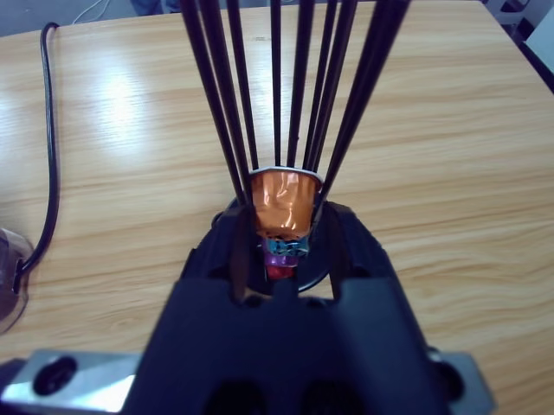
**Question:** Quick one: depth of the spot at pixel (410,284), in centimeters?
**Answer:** About 22.1 cm

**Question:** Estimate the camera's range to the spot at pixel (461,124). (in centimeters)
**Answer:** About 29.7 cm

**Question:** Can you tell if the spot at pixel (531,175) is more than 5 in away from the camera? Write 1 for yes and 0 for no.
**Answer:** 1

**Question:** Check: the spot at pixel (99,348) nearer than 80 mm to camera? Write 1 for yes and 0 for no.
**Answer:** 0

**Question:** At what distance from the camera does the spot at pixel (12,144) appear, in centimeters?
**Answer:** About 26.3 cm

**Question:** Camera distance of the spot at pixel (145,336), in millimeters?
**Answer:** About 199 mm

